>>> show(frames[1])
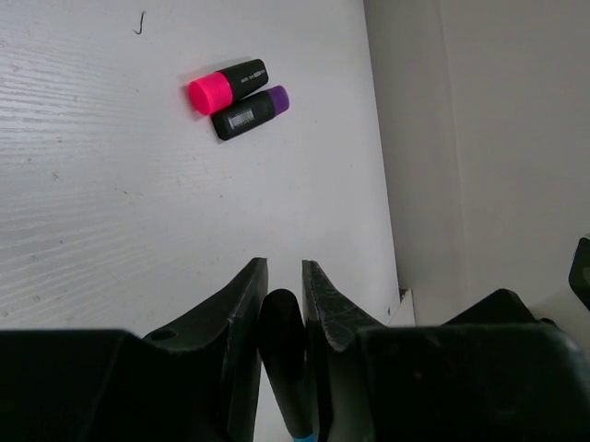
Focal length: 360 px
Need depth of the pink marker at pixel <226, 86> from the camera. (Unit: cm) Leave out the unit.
28.0

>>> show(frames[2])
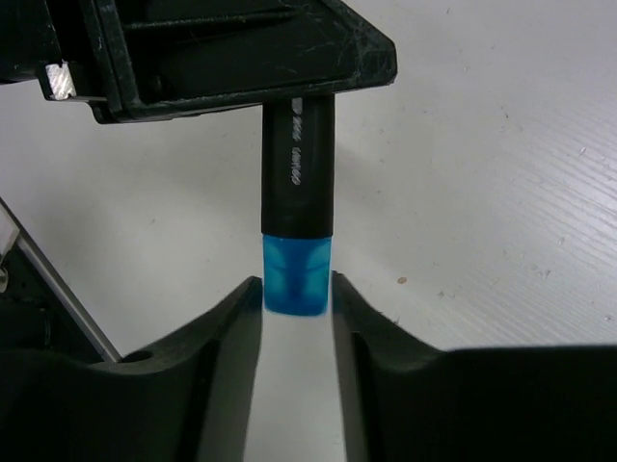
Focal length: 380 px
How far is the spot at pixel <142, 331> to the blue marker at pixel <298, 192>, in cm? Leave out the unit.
26.3

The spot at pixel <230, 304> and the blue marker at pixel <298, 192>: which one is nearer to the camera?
spot at pixel <230, 304>

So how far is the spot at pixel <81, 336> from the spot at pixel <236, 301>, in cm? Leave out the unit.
31.9

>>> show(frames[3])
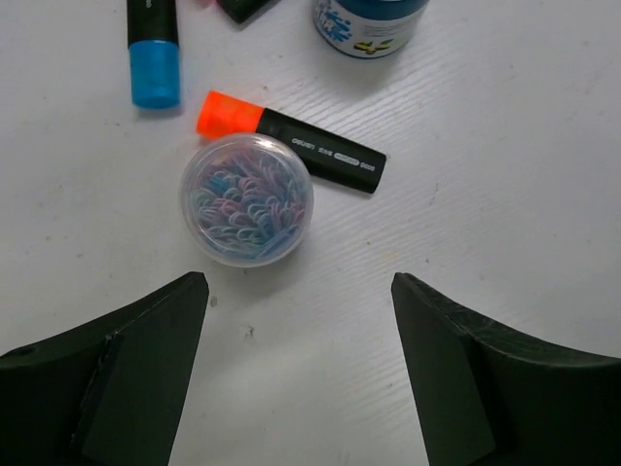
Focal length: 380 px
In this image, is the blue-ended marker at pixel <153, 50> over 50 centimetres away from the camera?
No

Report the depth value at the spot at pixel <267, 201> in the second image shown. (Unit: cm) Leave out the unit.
13.5

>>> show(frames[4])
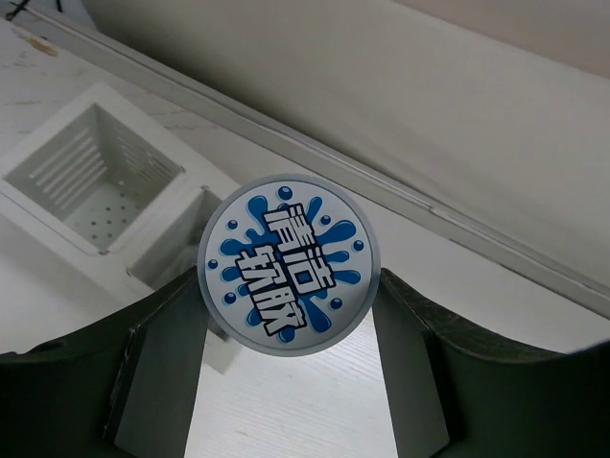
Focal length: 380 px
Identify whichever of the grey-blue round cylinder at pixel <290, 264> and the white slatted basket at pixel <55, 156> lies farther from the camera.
white slatted basket

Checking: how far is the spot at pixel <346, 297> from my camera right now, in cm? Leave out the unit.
12.7

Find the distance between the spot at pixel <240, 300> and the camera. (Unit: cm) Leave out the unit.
12.6

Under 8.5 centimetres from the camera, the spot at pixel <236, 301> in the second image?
No

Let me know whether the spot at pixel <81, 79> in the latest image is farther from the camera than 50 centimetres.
No

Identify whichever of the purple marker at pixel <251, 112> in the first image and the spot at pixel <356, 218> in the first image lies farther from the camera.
spot at pixel <356, 218> in the first image

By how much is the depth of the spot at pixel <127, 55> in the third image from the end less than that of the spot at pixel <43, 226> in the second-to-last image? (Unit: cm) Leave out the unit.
10.1

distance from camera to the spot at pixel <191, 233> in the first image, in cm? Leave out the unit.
26.2

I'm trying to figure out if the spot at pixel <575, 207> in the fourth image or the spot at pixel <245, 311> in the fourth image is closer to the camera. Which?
spot at pixel <245, 311> in the fourth image

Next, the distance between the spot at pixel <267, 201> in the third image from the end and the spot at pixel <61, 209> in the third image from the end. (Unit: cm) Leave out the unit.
35.2

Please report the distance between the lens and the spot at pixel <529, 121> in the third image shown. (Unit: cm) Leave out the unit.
22.8

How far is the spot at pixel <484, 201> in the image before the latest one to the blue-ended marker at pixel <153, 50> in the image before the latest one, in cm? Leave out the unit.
20.4

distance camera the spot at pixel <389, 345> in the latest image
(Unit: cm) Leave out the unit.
11.7

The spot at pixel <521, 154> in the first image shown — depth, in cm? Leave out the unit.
65.7

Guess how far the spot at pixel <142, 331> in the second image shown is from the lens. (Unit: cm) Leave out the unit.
32.8

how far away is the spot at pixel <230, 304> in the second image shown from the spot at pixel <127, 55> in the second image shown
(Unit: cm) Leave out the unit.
7.8

